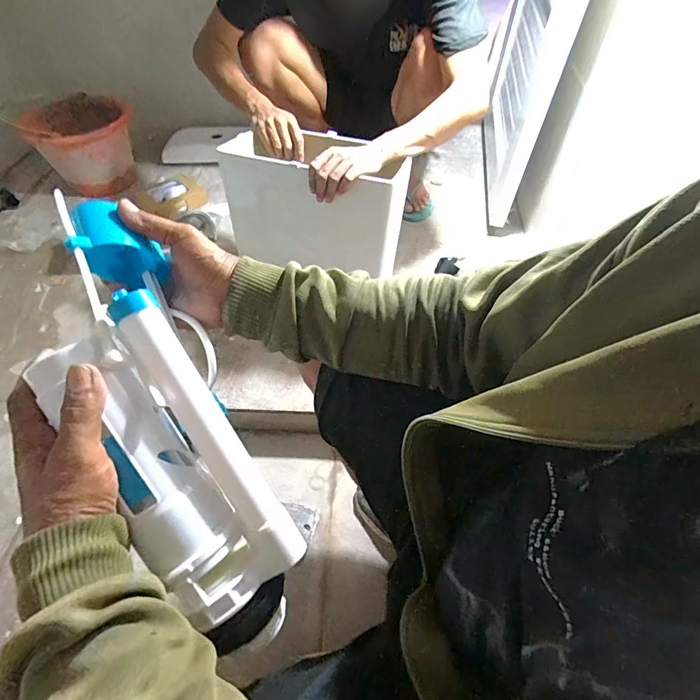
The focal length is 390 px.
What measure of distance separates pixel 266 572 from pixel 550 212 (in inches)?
42.33

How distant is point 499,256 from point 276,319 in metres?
0.883

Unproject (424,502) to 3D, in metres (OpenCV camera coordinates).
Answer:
(0.066, 0.135, 0.344)

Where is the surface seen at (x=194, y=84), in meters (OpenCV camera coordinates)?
(-0.519, -0.890, 1.304)

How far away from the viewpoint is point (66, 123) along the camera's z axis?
3.697ft

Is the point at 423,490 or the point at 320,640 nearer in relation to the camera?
the point at 423,490

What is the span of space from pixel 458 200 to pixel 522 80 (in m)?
0.359

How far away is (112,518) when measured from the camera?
274 millimetres

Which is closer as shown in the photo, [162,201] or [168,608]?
[168,608]

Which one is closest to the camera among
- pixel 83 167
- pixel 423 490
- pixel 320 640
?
pixel 423 490

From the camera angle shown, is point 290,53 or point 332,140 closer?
point 332,140

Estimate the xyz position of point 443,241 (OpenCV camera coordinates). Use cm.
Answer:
(25.6, -29.5, 106.5)

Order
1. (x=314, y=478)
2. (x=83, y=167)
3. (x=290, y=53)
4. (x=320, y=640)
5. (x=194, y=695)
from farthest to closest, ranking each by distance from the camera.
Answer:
1. (x=83, y=167)
2. (x=290, y=53)
3. (x=314, y=478)
4. (x=320, y=640)
5. (x=194, y=695)

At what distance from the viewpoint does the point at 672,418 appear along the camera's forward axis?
17.6cm

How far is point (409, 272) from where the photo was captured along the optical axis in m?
0.987

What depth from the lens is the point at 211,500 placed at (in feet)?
1.065

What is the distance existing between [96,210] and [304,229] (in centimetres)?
51.0

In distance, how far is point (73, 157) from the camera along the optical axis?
1.110m

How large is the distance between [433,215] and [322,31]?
2.047 ft

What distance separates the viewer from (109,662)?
214mm

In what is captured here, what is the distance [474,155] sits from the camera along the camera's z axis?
1349 millimetres

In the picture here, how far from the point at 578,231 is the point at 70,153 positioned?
143.1 centimetres

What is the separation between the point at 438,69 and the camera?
2.494 feet
